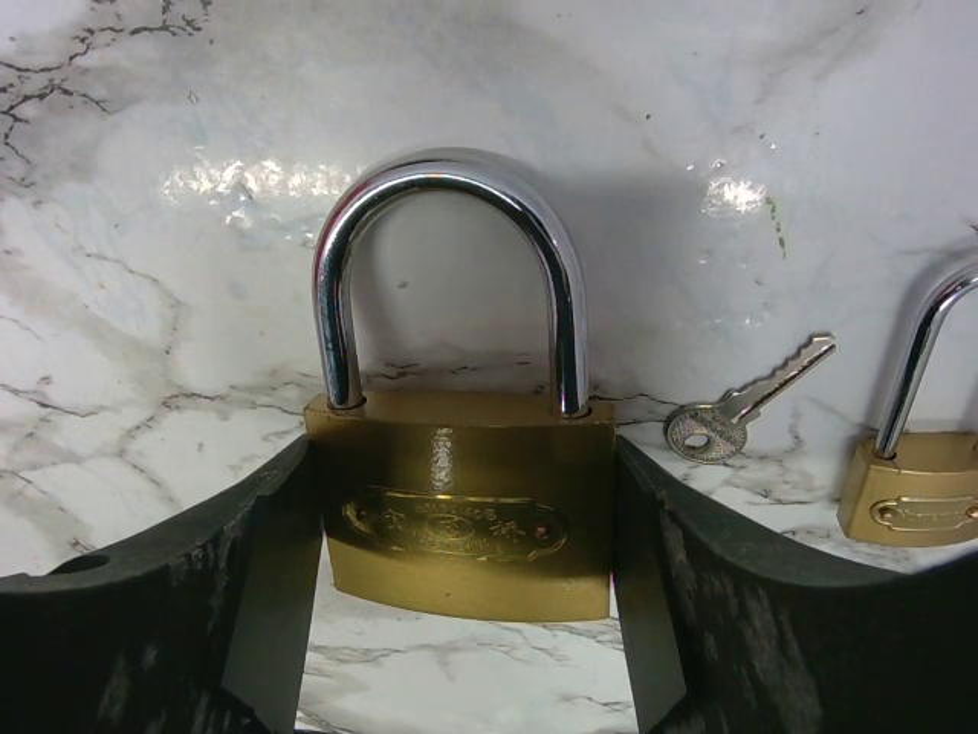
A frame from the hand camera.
How long is the brass padlock at 466,505 in actual size?
A) 98 mm
B) 54 mm
=> A
How broad is the brass padlock at 466,505?
A) 55 mm
B) 114 mm
=> A
Depth check: which is nearer the camera, the key or the brass padlock at 466,505?
A) the key
B) the brass padlock
=> B
How distant is the brass padlock at 466,505 from the key at 708,435?
A) 36 mm
B) 62 mm
C) 108 mm
=> B
